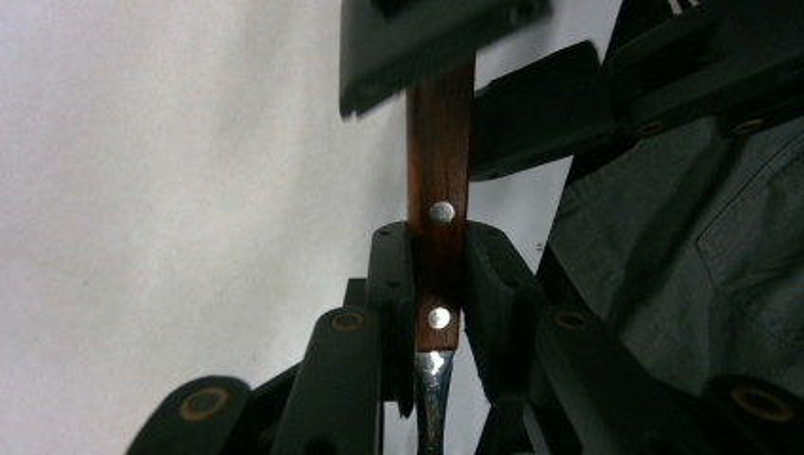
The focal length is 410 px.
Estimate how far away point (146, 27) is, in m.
0.12
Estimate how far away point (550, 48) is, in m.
0.14
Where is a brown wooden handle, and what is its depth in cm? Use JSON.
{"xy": [438, 99], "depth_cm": 8.0}
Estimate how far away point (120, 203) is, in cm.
12.6
